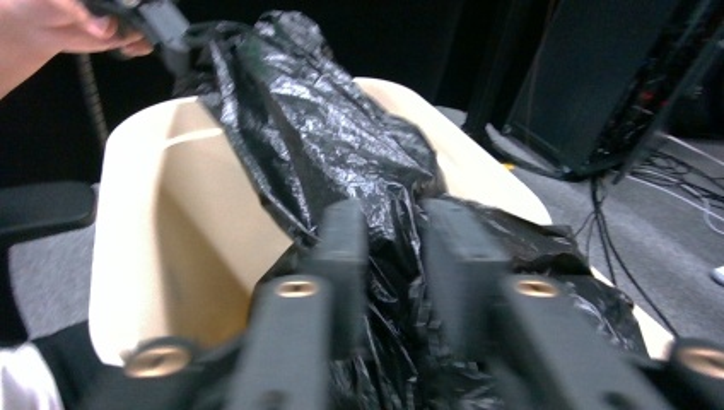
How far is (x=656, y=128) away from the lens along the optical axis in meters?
1.47

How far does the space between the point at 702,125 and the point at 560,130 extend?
2.605ft

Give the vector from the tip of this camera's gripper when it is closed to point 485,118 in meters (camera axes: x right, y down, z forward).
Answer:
(0.591, -0.419, 1.669)

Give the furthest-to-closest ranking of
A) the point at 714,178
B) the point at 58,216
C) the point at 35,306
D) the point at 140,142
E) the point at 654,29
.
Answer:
the point at 714,178 > the point at 654,29 > the point at 35,306 > the point at 58,216 > the point at 140,142

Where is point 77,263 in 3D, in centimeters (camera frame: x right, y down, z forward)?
(-94.3, 19.8, 122.4)

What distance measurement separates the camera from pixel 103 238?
0.14 meters

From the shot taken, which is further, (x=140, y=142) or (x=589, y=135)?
(x=589, y=135)

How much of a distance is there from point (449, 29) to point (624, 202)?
1117 millimetres

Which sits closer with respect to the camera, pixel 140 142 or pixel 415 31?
pixel 140 142

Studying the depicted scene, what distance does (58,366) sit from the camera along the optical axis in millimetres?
450

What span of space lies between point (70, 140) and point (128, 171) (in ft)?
4.40

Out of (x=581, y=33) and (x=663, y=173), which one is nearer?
(x=581, y=33)

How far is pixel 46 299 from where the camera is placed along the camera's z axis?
44.10 inches

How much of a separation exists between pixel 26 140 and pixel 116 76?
1.169 ft

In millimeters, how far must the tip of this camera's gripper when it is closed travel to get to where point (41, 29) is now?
324

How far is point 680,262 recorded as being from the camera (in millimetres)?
1440

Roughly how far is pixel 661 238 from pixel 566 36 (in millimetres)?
922

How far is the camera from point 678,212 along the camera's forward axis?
1663mm

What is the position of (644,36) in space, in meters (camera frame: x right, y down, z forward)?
(1.039, -0.615, 1.349)

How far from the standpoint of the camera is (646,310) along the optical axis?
1.26 m

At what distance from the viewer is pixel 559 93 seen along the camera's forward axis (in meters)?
1.62

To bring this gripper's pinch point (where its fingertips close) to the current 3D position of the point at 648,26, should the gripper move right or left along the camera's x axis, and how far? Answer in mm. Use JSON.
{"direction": "right", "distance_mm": 1027}

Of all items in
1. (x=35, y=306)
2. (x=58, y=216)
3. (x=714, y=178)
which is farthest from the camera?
(x=714, y=178)

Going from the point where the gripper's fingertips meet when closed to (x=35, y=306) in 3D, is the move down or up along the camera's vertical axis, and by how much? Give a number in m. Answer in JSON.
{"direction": "down", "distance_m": 0.300}

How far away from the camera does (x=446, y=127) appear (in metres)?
0.21

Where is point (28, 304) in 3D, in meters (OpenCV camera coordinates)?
(-1.000, 0.302, 1.107)

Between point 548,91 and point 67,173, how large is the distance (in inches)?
76.09
